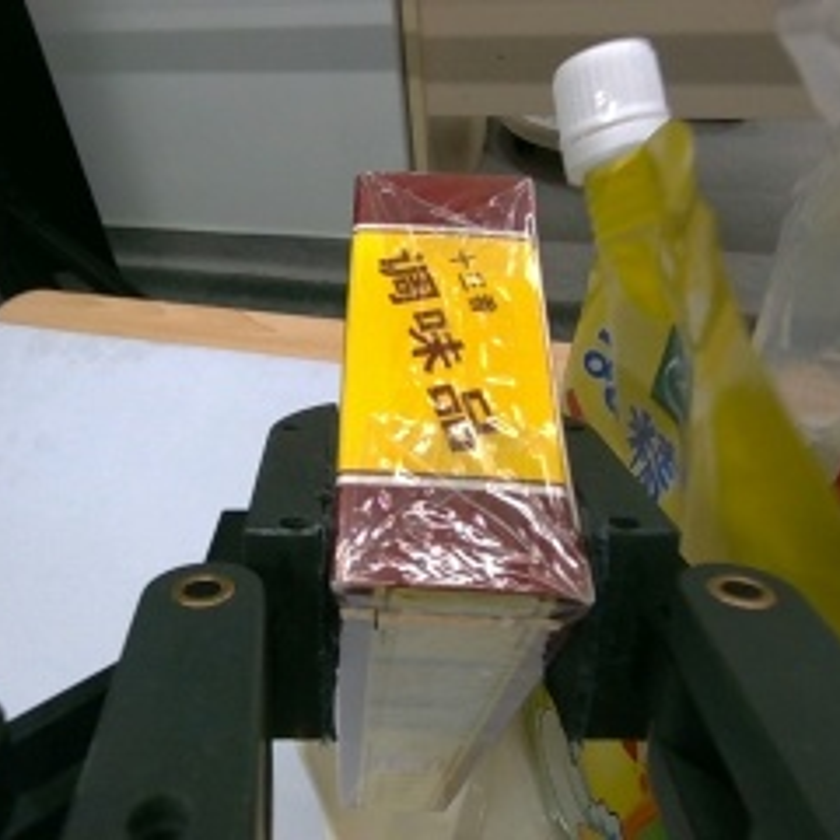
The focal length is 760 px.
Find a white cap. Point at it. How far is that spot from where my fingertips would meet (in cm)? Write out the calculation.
Where the fingertips would meet: at (418, 463), depth: about 11.2 cm
White cap: at (603, 85), depth: about 13.7 cm
Ahead = object depth - fingertip depth = 13.7 - 11.2 = 2.5 cm
Right of the fingertips: about 3.6 cm
Down from the fingertips: about -6.7 cm
Distance = sqrt(ahead^2 + right^2 + down^2) = sqrt(2.5^2 + 3.6^2 + (-6.7)^2) = 8.0 cm
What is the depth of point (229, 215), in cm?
156.1
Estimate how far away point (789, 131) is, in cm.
176.3
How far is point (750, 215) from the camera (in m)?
1.540
